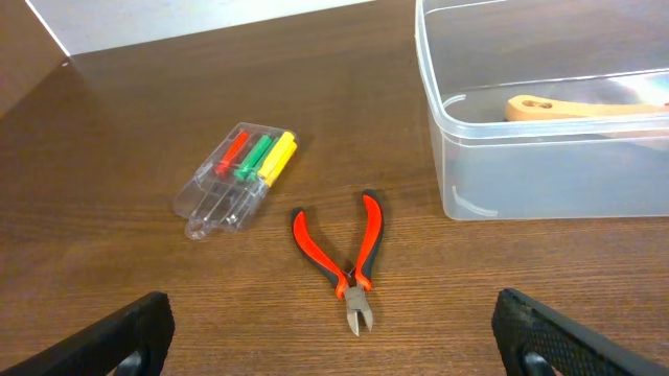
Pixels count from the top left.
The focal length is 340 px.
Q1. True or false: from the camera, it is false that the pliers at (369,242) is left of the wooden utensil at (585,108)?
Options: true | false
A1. false

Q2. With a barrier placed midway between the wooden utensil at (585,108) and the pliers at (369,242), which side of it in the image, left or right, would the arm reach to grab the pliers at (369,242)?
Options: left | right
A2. left

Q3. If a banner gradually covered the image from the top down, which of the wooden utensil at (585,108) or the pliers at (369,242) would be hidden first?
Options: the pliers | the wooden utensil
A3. the wooden utensil

